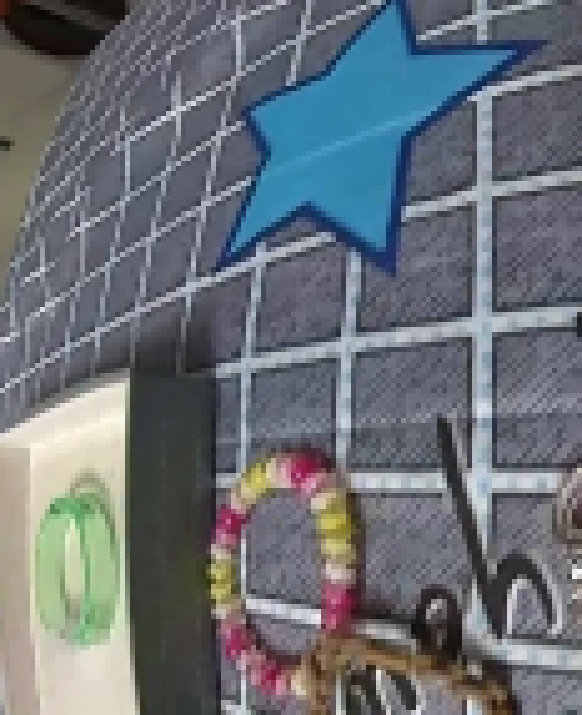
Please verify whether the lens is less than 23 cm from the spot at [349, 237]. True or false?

true

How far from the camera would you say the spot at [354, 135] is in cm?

about 19.3 cm

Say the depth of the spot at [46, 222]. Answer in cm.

about 43.6 cm

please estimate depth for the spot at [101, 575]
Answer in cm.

about 23.1 cm

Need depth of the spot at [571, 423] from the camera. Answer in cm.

about 11.6 cm

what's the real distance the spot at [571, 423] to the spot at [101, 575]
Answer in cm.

about 20.0 cm

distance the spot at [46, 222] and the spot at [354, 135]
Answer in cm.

about 32.9 cm

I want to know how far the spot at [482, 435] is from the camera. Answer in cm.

about 13.1 cm

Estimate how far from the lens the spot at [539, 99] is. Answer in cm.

about 14.5 cm

